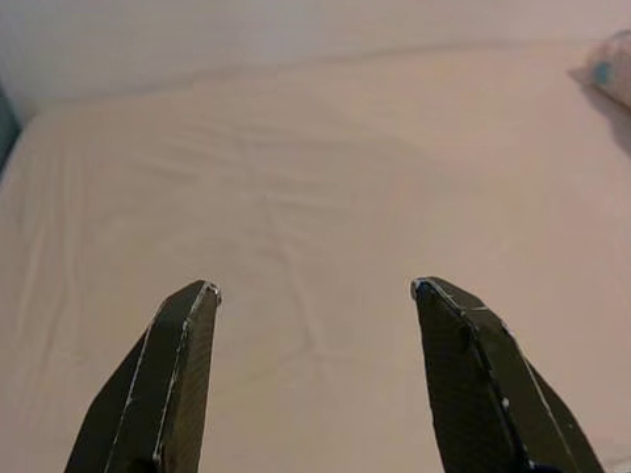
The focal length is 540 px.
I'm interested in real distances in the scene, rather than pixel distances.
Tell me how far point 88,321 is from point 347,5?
64.5 cm

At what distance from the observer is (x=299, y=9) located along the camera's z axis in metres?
0.880

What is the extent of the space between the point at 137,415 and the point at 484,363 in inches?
1.94

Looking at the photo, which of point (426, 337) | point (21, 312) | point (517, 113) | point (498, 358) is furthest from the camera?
point (517, 113)

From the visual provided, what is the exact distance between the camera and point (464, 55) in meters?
0.924

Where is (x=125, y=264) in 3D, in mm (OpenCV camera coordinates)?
(-226, 34, 629)

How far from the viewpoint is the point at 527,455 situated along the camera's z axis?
69 millimetres

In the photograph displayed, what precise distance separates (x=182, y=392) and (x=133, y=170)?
738mm

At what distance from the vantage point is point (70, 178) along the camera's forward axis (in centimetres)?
75.6

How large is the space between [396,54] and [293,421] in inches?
27.01

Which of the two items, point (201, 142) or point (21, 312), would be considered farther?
point (201, 142)

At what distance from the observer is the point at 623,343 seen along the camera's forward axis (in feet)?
1.652

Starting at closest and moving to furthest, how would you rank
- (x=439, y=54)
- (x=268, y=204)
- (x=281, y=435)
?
(x=281, y=435) → (x=268, y=204) → (x=439, y=54)

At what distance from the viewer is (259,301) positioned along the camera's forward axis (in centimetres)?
57.1

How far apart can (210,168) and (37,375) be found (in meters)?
0.359

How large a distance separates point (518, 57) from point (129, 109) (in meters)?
0.643

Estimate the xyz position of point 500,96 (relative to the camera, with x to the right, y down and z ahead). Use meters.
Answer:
(0.277, -0.211, 0.831)

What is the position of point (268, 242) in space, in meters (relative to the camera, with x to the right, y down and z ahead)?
(-0.056, 0.007, 0.639)

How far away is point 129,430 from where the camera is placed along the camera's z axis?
0.226 ft

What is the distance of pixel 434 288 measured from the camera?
10.5 cm

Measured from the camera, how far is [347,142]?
781 millimetres

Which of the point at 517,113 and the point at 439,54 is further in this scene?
the point at 439,54
